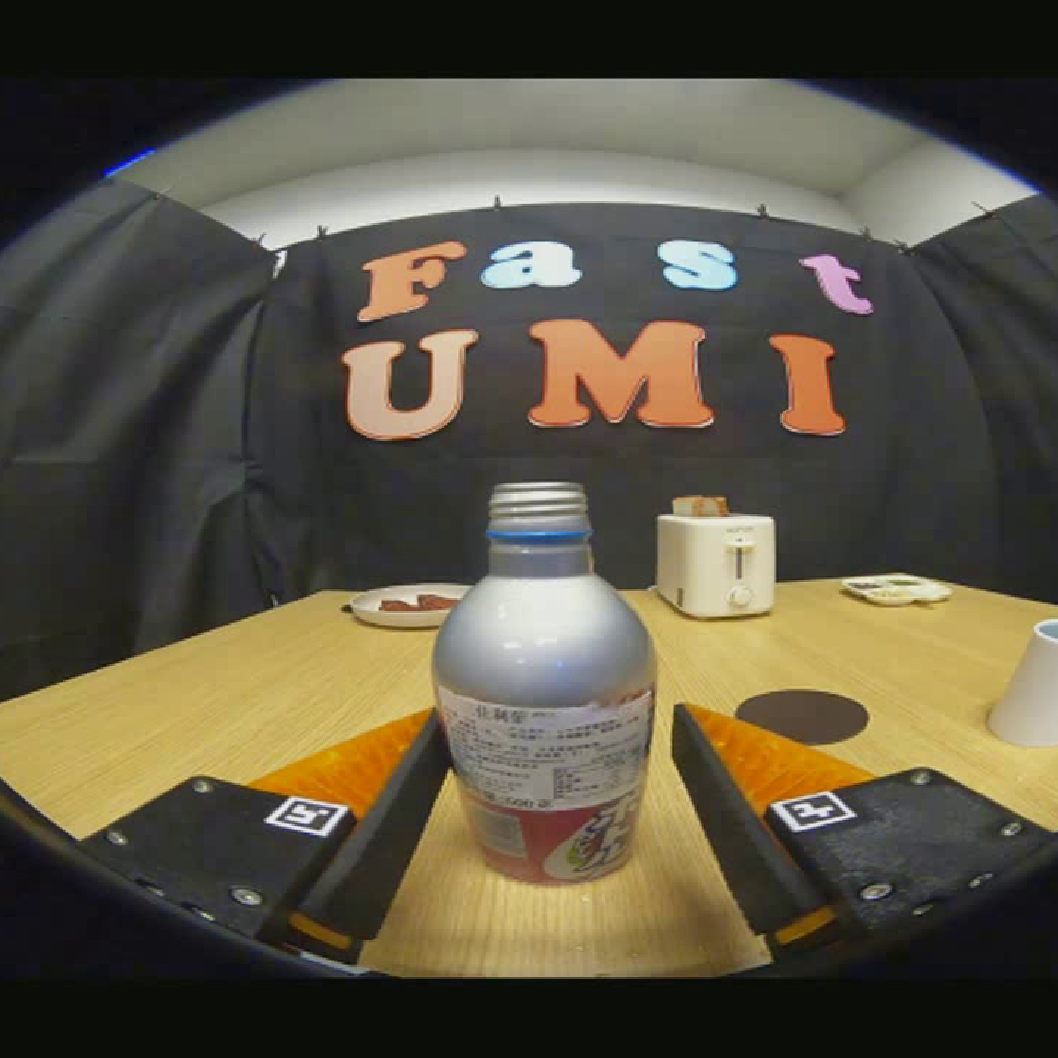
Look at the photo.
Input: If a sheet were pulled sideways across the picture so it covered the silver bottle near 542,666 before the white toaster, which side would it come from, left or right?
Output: Left
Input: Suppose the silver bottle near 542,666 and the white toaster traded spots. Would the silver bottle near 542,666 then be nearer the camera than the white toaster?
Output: No
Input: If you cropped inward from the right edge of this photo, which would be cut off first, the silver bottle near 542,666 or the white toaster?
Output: The white toaster
